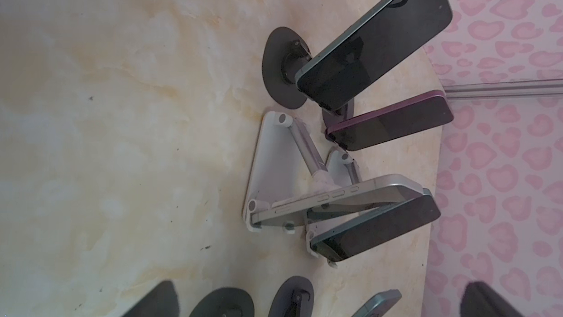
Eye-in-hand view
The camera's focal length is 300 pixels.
Find the left/right offset of the white folding stand @ x=267, y=164 relative to the tips of the gripper.
[A] left: 5.0 cm [B] right: 5.0 cm
A
What is the projected distance from the fingertips to the white folding stand @ x=267, y=164 along the approach direction?
[A] 20.5 cm [B] 10.6 cm
A
